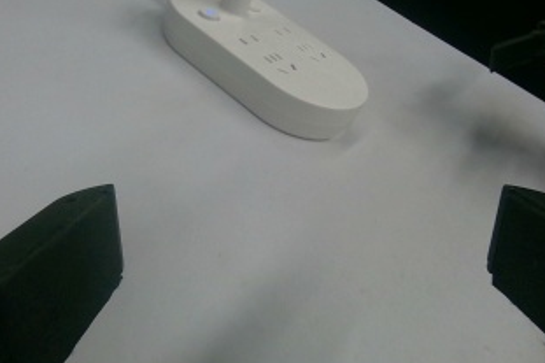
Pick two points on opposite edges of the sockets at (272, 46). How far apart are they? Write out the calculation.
Real span ≈ 6.9 cm
Edges: (239, 35), (325, 64)
Span in the image = √((325 − 239)² + (64 − 35)²) = 91 px
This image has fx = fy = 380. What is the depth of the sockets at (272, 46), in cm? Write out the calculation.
Distance = focal length × real span ÷ span in the image = 380 × 6.9 ÷ 91 = 28.8 cm
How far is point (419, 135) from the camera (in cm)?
33.2
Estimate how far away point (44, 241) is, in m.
0.064
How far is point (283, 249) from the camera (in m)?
0.201
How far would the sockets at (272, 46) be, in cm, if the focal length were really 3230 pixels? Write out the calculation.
Distance = focal length × real span ÷ span in the image = 3230 × 6.9 ÷ 91 = 244.9 cm
